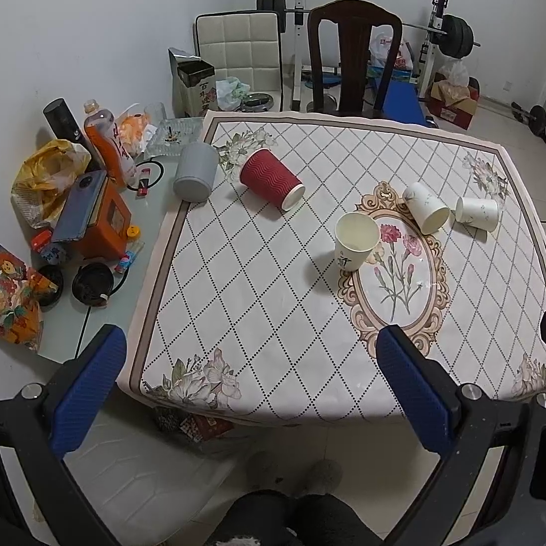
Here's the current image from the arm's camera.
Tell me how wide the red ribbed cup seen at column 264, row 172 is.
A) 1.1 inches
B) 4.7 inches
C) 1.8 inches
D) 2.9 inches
D

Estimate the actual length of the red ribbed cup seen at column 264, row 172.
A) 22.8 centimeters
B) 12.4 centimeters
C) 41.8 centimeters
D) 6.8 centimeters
B

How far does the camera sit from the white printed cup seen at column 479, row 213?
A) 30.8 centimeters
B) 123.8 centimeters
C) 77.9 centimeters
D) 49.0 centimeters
D

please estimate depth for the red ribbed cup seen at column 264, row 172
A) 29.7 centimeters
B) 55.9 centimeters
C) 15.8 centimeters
B

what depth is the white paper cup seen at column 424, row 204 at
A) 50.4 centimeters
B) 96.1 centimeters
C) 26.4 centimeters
A

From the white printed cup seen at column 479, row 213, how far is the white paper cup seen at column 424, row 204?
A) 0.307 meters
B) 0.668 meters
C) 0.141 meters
C

